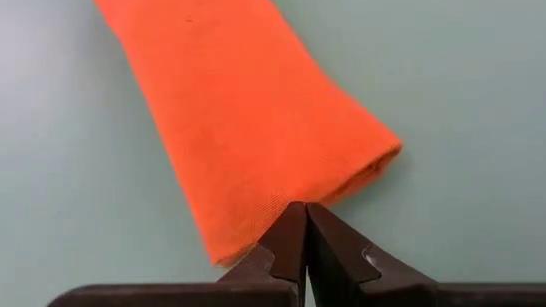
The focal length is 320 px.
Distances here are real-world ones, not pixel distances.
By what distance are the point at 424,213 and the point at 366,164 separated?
1.11 inches

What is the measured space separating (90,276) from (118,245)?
0.018 m

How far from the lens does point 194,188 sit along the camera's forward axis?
0.416 ft

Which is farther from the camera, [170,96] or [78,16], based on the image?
[78,16]

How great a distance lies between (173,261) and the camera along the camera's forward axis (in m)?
0.143

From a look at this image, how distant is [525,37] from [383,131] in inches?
3.22

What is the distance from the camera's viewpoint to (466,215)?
0.110 m

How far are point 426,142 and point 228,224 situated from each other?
3.28 inches

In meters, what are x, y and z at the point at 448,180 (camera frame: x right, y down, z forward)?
(0.064, 0.010, 0.117)

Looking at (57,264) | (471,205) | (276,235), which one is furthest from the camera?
(57,264)

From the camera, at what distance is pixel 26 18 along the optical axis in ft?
0.988

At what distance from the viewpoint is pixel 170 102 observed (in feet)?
0.468

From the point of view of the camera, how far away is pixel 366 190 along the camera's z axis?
0.125 m

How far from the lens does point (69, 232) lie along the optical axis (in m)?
0.166

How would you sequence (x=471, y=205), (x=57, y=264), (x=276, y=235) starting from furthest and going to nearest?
(x=57, y=264) → (x=471, y=205) → (x=276, y=235)

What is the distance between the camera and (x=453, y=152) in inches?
4.78

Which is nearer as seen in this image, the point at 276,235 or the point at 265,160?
the point at 276,235

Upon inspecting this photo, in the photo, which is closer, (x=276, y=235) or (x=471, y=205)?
(x=276, y=235)

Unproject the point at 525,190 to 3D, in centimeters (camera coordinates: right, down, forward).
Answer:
(8.5, 1.2, 10.8)

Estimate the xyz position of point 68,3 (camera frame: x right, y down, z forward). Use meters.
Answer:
(-0.182, -0.133, 0.288)

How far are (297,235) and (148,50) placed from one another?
0.404ft

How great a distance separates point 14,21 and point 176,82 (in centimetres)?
27.3

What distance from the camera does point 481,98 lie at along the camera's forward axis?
0.129m
